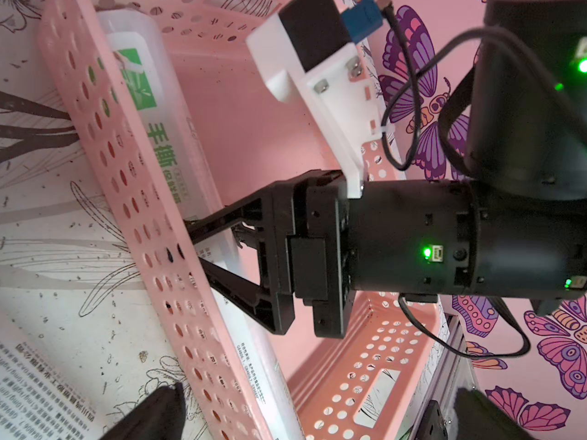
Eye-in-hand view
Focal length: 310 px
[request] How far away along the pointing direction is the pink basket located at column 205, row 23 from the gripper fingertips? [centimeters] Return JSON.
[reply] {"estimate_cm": 20.1}
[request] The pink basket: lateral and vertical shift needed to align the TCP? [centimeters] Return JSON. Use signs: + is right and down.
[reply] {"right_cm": -8.3, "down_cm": -11.3}
